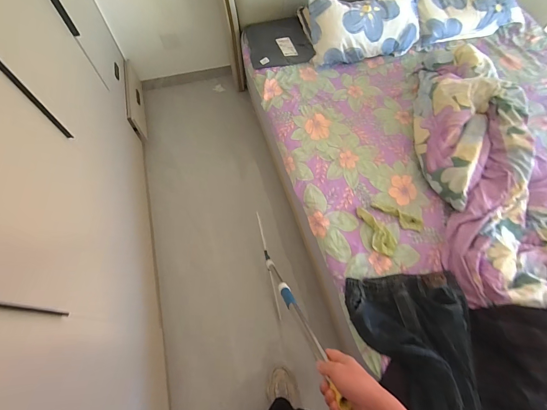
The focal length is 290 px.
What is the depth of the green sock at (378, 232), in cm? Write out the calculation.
Edges: (356, 209), (393, 255)
Real span: about 20.7 cm
Apparent span = sqrt((393 - 356)^2 + (255 - 209)^2) = 59 px
Depth = focal length * real span / apparent span = 290 * 20.7 / 59 = 101.7 cm
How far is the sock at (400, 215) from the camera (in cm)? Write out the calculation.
Edges: (370, 205), (423, 229)
Real span: about 20.6 cm
Apparent span = sqrt((423 - 370)^2 + (229 - 205)^2) = 58 px
Depth = focal length * real span / apparent span = 290 * 20.6 / 58 = 103.0 cm
